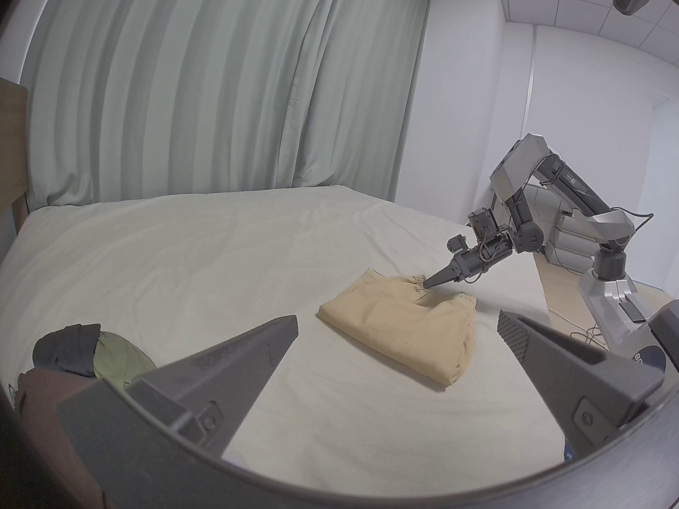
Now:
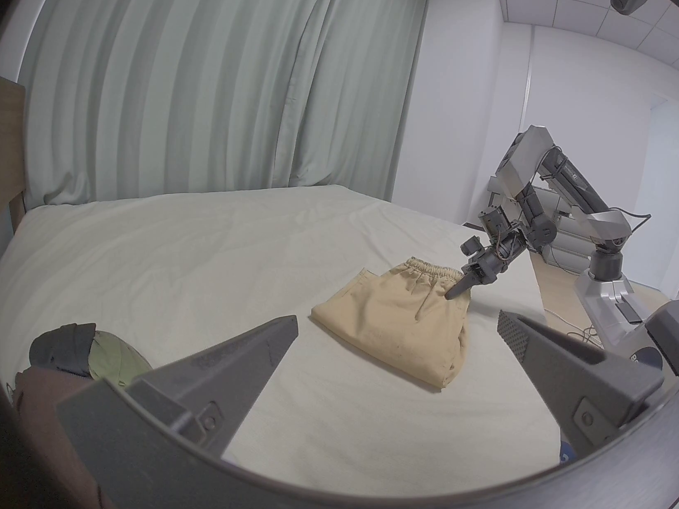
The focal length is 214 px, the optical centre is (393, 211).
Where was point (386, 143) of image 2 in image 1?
[389, 144]
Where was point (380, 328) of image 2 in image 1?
[386, 326]
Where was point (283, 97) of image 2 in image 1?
[286, 98]
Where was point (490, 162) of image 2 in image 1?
[491, 166]
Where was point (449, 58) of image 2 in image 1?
[451, 59]
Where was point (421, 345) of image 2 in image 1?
[427, 343]
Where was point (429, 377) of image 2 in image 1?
[436, 374]
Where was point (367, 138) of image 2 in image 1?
[370, 139]
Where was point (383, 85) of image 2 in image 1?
[385, 86]
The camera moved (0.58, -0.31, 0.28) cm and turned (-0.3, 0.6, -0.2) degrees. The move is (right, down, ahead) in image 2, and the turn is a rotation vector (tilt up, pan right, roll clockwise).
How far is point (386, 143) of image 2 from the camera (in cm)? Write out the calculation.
In image 1: (389, 144)
Lens distortion: small
Corrected for the turn = (389, 144) rotated by (0.3, -0.6, 0.2) degrees = (387, 143)
Disparity in x = 387 - 386 = 1 px, too small to triangulate
Estimated depth ≈ 208.9 cm
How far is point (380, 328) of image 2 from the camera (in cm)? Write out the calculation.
In image 1: (386, 326)
Lens distortion: too large to triangulate
Estimated depth ≈ 32.1 cm
